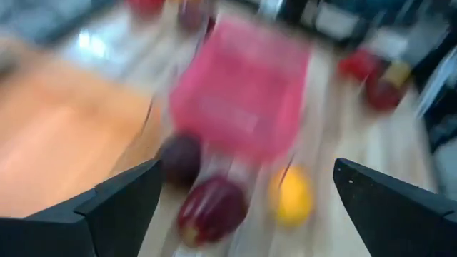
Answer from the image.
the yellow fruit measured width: 2.2 inches
